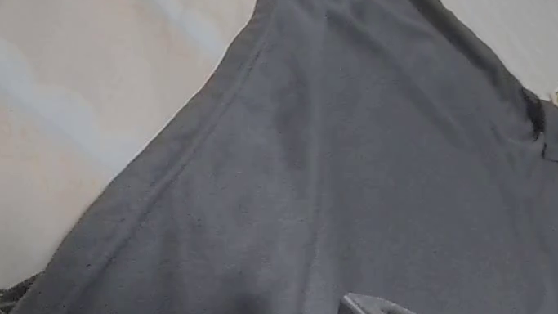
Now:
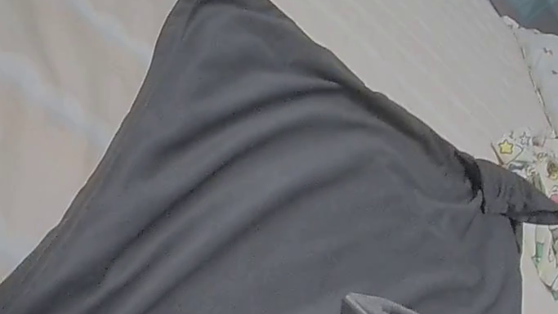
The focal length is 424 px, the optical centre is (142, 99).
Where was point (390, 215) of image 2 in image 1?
[460, 138]
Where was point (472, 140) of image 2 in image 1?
[533, 83]
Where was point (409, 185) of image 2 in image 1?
[477, 111]
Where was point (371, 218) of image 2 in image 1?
[442, 137]
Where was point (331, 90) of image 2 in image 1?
out of view
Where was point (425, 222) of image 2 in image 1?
[492, 153]
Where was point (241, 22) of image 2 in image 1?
out of view
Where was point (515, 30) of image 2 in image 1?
out of view
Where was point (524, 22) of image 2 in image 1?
out of view
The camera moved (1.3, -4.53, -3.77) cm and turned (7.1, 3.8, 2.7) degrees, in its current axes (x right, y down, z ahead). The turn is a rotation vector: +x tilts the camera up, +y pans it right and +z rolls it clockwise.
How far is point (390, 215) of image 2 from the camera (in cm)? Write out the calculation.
Same point in image 1: (460, 138)
Lens distortion: too large to triangulate
Estimated depth ≈ 32.1 cm
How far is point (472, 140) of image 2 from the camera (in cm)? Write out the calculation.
Same point in image 1: (533, 83)
Lens distortion: too large to triangulate
Estimated depth ≈ 50.6 cm
